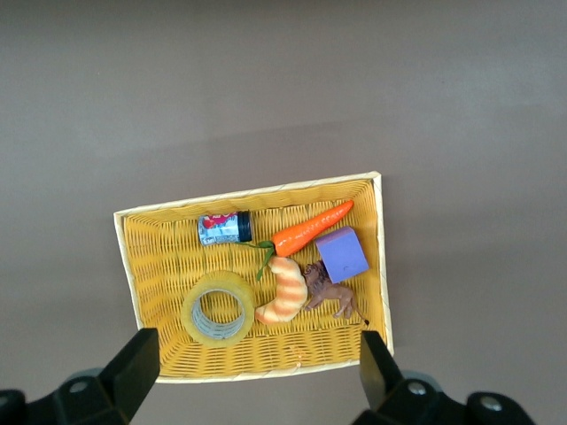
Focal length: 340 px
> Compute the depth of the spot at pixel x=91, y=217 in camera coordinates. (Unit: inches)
22.0 inches
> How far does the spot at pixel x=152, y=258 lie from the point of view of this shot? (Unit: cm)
54.9 centimeters
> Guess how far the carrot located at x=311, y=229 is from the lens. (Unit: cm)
52.7 centimeters
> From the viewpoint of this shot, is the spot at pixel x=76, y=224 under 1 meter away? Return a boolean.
true
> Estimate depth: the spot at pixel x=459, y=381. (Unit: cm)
59.3 centimeters
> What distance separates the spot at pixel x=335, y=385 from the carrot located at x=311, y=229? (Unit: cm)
28.7 centimeters
